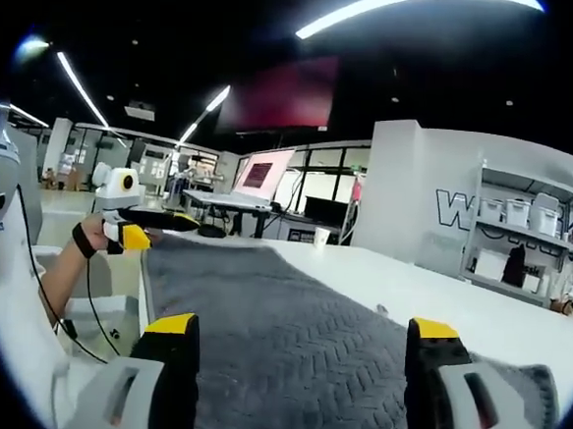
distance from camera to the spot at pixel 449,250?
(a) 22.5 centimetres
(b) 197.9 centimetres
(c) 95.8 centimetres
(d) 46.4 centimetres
(b)
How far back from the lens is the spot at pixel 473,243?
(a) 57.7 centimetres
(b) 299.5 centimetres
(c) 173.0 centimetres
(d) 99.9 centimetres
(c)
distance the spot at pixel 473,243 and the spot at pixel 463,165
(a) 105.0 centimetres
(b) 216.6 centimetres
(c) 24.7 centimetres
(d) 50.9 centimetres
(a)
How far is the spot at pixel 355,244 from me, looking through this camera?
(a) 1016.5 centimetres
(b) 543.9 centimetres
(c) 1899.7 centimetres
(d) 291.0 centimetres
(d)
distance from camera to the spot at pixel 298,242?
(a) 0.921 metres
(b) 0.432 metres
(a)
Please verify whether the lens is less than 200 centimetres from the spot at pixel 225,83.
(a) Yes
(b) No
(b)
